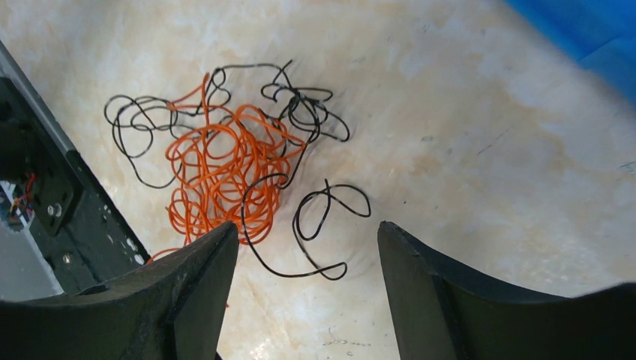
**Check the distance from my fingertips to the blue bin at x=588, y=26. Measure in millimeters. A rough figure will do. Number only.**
127

